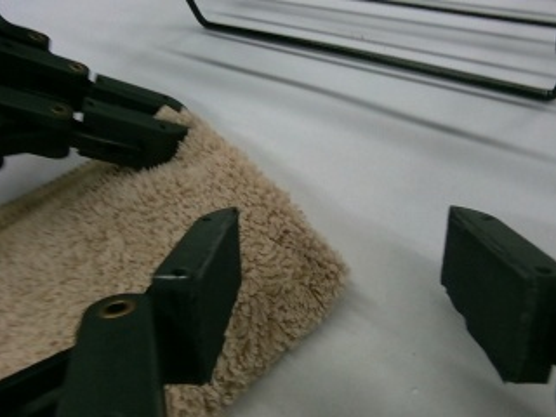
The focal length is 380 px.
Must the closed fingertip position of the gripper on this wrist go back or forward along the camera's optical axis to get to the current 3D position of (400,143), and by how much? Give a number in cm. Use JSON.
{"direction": "forward", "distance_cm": 3.7}

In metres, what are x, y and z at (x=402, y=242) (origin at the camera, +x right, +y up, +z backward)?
(0.043, -0.012, -0.127)

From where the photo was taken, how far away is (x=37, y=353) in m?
0.119

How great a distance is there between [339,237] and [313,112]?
6.5 centimetres

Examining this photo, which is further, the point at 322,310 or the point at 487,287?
the point at 322,310

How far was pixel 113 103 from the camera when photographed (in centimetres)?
16.5

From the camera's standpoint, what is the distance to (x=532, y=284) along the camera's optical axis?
0.199ft

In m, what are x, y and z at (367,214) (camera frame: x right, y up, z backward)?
(0.033, -0.002, -0.137)

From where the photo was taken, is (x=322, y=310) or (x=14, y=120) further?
(x=14, y=120)

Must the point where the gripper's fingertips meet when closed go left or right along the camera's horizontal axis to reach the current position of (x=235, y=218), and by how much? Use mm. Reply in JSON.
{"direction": "left", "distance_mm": 29}

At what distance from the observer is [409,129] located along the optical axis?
0.150 m

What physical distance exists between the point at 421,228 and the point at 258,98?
10.5 cm

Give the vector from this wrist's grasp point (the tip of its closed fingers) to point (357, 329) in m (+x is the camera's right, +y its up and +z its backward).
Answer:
(0.007, -0.030, -0.007)

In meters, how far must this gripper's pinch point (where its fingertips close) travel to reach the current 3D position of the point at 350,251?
0.023

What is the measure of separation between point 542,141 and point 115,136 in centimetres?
16.3

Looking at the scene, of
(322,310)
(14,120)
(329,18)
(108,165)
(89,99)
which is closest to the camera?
(322,310)

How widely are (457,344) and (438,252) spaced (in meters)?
0.030

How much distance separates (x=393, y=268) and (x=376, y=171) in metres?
0.041

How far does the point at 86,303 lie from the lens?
13.0 centimetres

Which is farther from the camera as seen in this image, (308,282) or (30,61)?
(30,61)

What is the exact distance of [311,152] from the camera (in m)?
0.160

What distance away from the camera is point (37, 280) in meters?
0.146

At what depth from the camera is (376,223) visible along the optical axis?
0.134 m

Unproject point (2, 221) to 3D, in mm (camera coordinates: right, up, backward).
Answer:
(-120, -6, -175)

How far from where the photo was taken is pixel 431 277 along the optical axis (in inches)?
4.65

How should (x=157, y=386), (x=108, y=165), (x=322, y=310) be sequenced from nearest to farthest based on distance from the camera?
(x=157, y=386), (x=322, y=310), (x=108, y=165)

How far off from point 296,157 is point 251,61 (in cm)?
7.5
